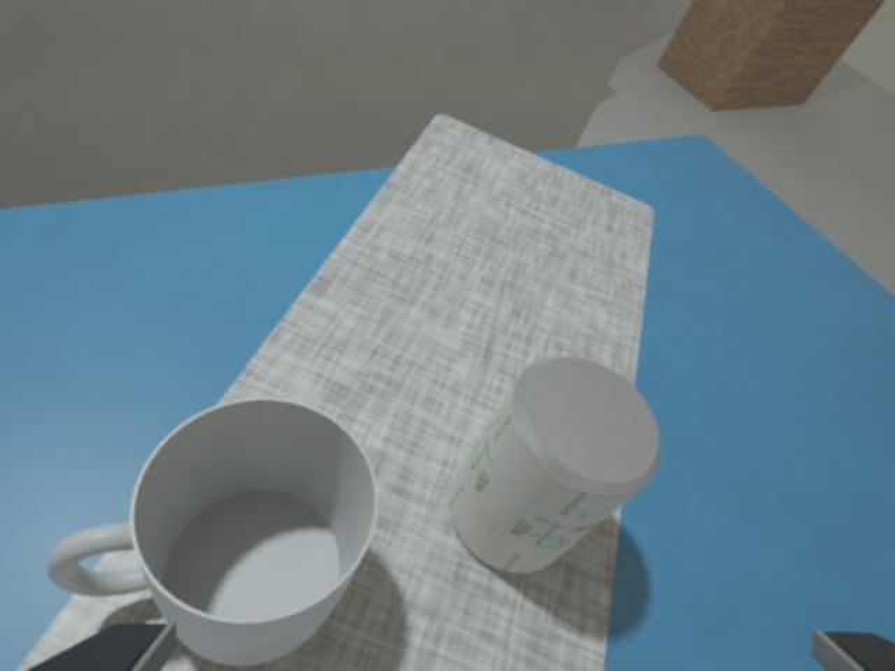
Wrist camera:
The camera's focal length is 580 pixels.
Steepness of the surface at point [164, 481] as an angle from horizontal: 89 deg
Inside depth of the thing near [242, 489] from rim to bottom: 85 mm
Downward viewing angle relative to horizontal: 47 deg
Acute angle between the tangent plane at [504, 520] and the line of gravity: 0 deg
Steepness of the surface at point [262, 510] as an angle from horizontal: 0 deg
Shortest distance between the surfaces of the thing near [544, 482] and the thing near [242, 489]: 61 mm
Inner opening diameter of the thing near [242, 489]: 87 mm
